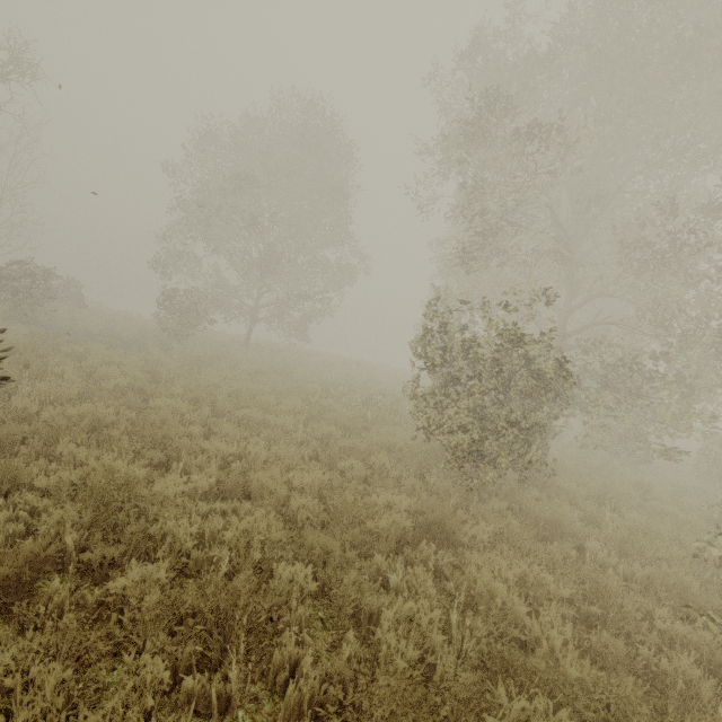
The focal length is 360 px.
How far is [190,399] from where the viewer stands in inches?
338

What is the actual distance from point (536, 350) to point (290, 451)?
15.3 ft

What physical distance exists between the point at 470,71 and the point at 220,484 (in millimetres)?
17527

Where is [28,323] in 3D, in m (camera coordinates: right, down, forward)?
(-15.50, -1.76, 16.84)

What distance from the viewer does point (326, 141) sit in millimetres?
19469

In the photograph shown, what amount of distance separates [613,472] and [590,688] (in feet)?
34.7

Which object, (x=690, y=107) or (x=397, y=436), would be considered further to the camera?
(x=690, y=107)

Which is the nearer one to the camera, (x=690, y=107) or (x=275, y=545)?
(x=275, y=545)

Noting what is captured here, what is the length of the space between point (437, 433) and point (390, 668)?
495 cm

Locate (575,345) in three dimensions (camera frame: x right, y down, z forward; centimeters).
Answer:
(861, -61, 1446)

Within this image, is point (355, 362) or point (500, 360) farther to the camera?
point (355, 362)

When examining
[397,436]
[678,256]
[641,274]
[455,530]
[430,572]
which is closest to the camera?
[430,572]

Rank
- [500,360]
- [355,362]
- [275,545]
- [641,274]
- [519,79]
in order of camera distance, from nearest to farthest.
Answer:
[275,545] < [500,360] < [641,274] < [519,79] < [355,362]

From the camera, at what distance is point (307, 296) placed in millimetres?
21781

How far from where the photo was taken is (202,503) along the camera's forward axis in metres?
4.80

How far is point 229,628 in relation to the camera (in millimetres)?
2893

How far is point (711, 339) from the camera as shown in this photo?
9211mm

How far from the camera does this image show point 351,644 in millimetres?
3055

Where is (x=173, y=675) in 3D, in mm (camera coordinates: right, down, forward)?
(-1378, 2305, 2648)

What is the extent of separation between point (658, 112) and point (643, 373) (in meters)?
8.50

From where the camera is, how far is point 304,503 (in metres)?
5.08

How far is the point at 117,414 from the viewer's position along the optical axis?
7297mm

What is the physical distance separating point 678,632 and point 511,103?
1239 cm
